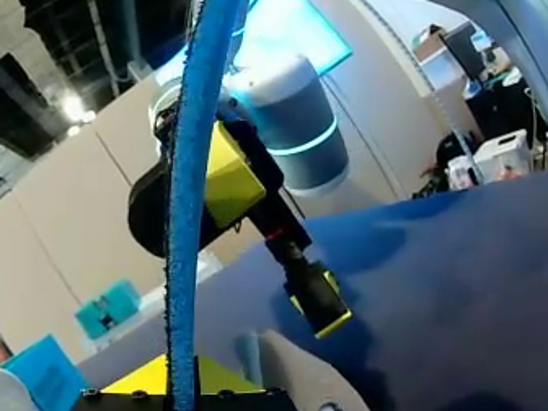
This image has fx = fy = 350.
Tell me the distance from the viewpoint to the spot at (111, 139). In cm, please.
Around 203.1 centimetres.
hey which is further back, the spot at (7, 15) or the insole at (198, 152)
It's the spot at (7, 15).
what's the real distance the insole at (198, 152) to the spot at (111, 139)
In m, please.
roughly 2.254 metres
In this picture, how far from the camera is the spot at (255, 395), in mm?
It's roughly 83 millimetres from the lens.
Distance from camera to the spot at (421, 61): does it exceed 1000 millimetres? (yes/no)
Yes.
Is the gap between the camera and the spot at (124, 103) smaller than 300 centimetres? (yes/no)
Yes.
